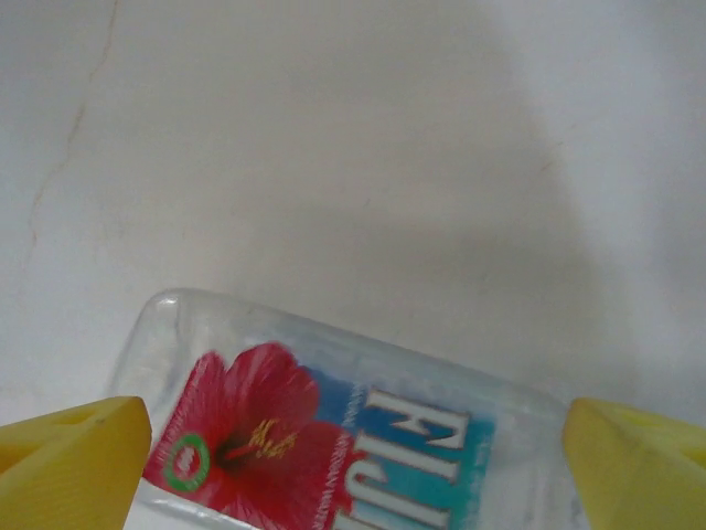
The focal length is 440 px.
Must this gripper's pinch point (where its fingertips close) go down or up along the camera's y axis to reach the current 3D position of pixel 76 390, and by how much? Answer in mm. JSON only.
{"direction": "down", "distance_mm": 26}

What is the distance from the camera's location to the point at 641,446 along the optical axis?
0.071m

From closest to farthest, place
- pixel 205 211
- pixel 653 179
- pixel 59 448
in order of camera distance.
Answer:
pixel 59 448
pixel 653 179
pixel 205 211

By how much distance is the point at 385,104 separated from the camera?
0.450 ft

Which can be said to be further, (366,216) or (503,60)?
(366,216)

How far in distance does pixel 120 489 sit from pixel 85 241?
13.6cm

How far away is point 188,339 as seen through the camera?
0.176m

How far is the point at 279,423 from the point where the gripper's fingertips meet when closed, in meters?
0.023

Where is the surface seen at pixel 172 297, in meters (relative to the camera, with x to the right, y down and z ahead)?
(-0.073, 0.013, 0.177)

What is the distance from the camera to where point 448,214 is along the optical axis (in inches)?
5.38

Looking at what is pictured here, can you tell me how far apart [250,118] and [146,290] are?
85 mm

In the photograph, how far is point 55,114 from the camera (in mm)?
181

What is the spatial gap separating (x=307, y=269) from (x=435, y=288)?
4.6 centimetres

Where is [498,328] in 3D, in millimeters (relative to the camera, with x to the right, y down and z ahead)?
(47, 20, 138)

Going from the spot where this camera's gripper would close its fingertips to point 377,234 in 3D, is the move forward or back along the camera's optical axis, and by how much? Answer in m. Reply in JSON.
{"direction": "forward", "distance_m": 0.051}

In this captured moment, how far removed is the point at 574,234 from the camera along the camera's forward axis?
126mm

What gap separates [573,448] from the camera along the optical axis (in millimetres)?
91

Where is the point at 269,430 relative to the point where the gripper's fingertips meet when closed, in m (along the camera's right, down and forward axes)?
(-0.021, 0.007, 0.012)

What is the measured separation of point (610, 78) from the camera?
0.384 feet

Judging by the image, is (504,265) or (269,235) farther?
(269,235)

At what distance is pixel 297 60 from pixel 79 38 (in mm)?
96

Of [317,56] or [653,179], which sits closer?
[653,179]

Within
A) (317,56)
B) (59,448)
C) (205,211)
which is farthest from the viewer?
(205,211)

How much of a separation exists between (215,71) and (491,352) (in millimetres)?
136

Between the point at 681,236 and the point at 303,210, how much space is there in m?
0.113

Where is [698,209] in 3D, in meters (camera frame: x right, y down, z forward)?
(0.094, -0.015, 0.116)

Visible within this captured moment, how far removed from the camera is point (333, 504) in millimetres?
99
